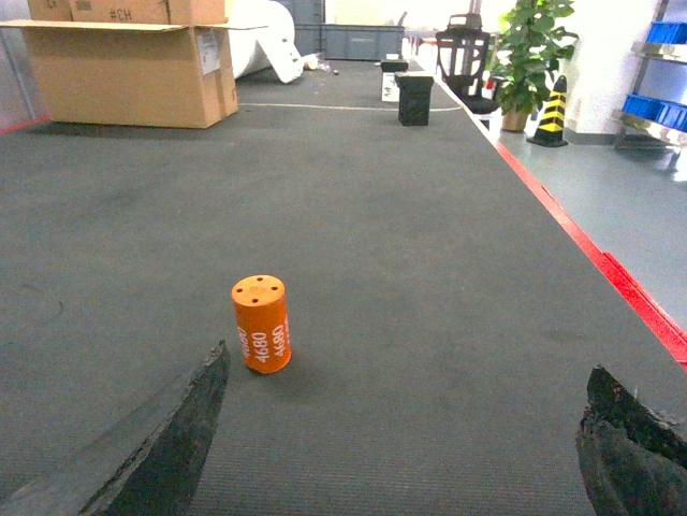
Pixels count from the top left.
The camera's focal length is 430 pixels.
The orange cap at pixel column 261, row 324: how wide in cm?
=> 4.3 centimetres.
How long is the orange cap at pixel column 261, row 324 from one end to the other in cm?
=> 9.0 centimetres.
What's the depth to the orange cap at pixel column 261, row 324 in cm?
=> 36.0 centimetres.
